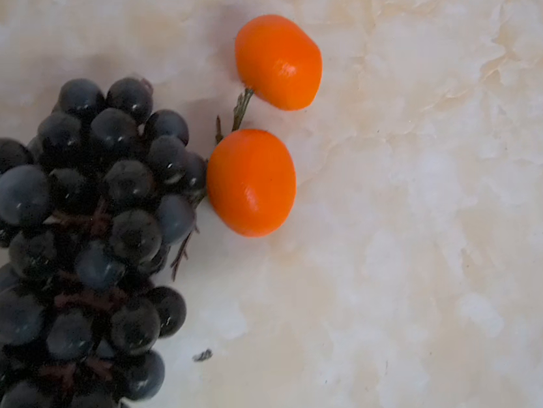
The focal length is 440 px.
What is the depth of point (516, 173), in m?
0.239
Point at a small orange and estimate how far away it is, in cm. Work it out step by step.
Pixel: (278, 54)
Endpoints: (243, 26), (314, 98)
Size in pixels = √((314 - 243)² + (98 - 26)²) = 101 px
Actual size ≈ 4.3 cm
Distance from the camera = focal length · actual size / size in pixels = 440 · 4.3 / 101 = 18.7 cm
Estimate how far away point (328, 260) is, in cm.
21.0
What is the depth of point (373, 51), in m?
0.237
